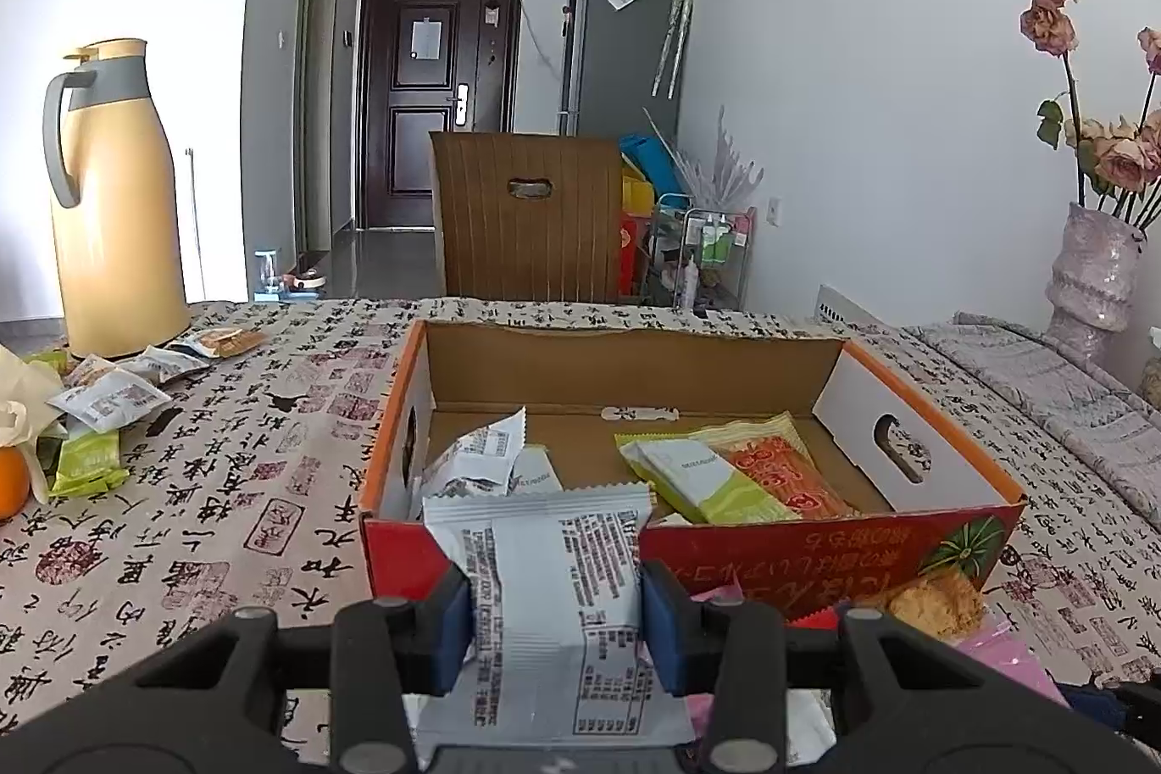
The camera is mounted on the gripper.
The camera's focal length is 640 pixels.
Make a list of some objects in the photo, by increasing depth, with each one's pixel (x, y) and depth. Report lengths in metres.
- green snack bag: [88, 463]; 0.318 m
- brown cardboard box: [930, 499]; 0.339 m
- green snack bag: [695, 480]; 0.348 m
- yellow thermos jug: [108, 158]; 0.427 m
- brown cardboard box: [517, 217]; 1.160 m

